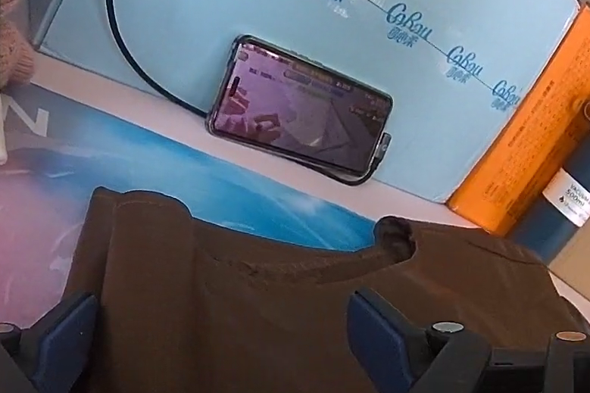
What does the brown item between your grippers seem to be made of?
Fabric or cloth
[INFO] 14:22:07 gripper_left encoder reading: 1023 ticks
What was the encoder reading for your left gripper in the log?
The left gripper's encoder reading was 1023 ticks.
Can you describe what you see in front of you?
A piece of brown fabric, partly folded, lies on a colourful blue and pink mat between two dark gripper parts. Behind it, a phone with its screen on and a cable plugged in leans against a light blue box. An orange box and a dark blue cylinder with a white label are on the right.
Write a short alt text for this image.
A robot's grippers reach over brown cloth on a colourful mat, with a plugged-in phone propped against a light blue box behind it.
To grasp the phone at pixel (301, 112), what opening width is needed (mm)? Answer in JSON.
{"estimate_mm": 78}
